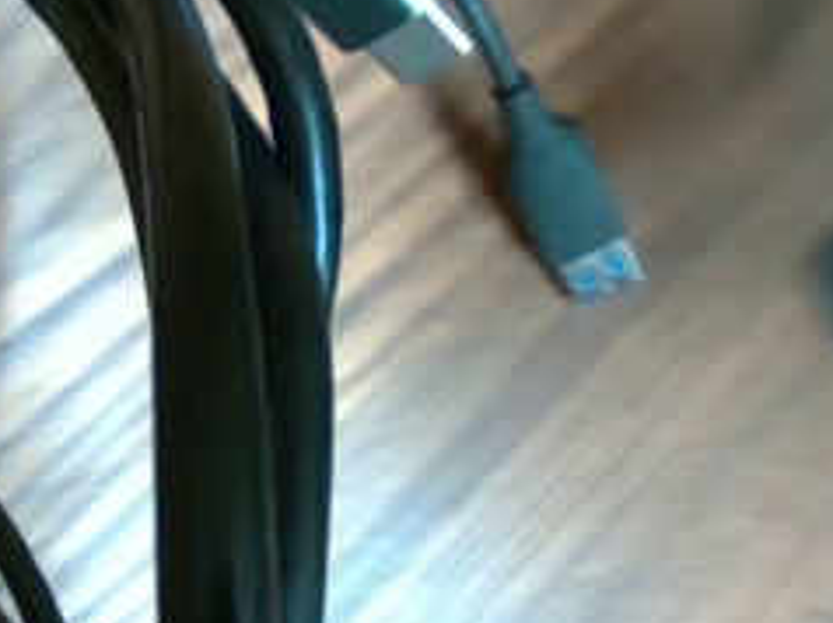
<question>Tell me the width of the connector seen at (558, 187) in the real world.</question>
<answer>about 0.7 inches</answer>
